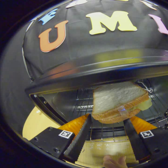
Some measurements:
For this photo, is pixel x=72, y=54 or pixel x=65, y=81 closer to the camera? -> Closer: pixel x=65, y=81
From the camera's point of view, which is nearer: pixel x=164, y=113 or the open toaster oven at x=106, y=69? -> Closer: the open toaster oven at x=106, y=69
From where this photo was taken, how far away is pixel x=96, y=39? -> Close to 41.4 centimetres.
